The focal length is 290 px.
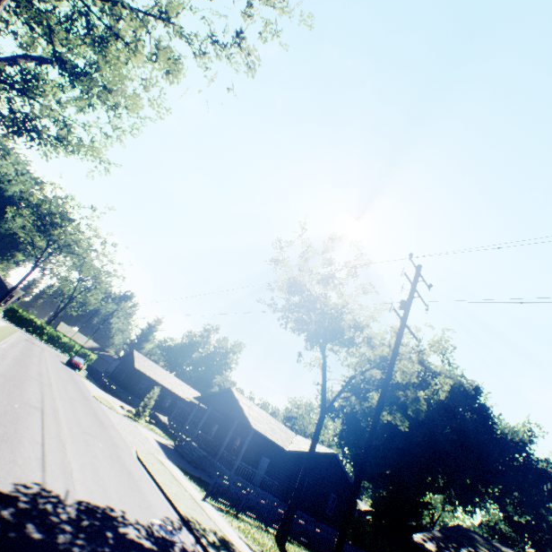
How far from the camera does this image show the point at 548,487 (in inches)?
2086

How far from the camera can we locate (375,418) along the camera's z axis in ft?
29.5

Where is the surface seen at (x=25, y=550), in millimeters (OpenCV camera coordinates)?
(-4231, 4645, 4851)

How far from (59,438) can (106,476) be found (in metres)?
2.57

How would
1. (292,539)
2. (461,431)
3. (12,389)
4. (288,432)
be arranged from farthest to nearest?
(461,431) → (288,432) → (292,539) → (12,389)

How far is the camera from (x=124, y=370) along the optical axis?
4686 cm

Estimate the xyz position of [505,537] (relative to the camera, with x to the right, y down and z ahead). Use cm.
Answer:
(4655, 5289, 5860)

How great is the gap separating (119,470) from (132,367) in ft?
125

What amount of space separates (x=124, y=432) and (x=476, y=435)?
41.3 metres

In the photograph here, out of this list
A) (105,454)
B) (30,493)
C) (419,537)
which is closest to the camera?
(30,493)

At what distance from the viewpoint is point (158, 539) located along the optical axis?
7966 millimetres

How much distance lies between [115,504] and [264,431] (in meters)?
17.0

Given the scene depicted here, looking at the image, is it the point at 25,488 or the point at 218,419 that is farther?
the point at 218,419

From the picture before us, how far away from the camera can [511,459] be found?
38.7 m

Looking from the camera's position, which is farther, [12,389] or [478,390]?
[478,390]

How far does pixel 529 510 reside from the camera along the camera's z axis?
116ft

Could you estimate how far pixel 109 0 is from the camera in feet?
38.2

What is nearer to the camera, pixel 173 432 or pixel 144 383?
pixel 173 432

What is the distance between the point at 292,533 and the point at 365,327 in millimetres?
13954

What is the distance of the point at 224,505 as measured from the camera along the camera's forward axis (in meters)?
16.2

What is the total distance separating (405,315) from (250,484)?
19768 mm

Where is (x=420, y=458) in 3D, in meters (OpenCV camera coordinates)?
(17.68, 22.27, 35.23)

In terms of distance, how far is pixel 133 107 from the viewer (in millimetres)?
21833
